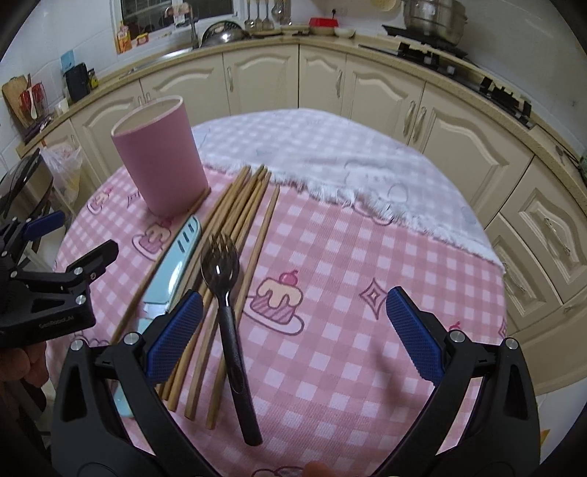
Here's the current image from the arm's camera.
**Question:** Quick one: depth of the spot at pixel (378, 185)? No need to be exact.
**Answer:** 10 inches

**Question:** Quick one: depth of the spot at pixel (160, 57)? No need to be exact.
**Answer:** 38 inches

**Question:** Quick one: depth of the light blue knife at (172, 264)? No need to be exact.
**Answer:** 7 inches

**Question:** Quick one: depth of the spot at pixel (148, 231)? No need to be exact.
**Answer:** 8 inches

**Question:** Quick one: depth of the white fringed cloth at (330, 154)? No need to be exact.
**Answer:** 11 inches

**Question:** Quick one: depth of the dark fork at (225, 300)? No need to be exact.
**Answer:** 6 inches

